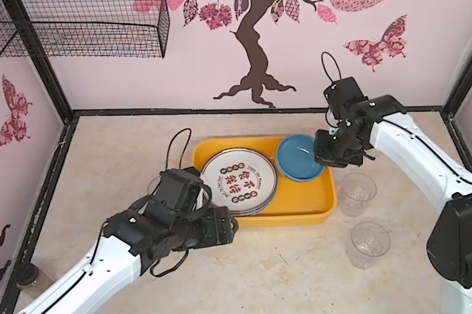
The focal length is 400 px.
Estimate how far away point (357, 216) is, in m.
1.00
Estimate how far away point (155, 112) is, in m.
1.27
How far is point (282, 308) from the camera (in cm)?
86.9
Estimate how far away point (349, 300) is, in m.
0.86
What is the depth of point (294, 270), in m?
0.93
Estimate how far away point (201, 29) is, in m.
1.07
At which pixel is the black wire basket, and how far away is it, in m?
(114, 23), 0.811 m
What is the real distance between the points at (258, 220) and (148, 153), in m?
0.39
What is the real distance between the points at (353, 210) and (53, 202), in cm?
76.9
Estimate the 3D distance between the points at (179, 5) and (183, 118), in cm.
35.6
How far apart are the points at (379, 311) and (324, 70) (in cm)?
52.7
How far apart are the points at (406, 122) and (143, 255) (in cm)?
44.4
